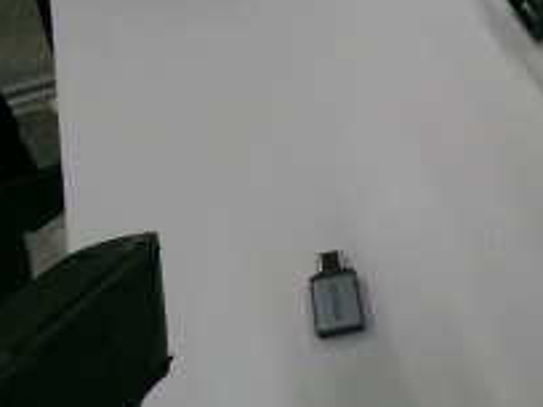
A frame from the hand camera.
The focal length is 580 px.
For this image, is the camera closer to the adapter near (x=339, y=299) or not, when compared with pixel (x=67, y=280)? No.
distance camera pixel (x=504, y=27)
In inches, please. 8.8 in.
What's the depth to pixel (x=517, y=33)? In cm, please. 22.0 cm.
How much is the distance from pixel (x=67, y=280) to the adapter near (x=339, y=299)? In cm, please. 10.4 cm.
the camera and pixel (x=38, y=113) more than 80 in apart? No.
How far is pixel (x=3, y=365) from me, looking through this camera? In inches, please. 2.5 in.
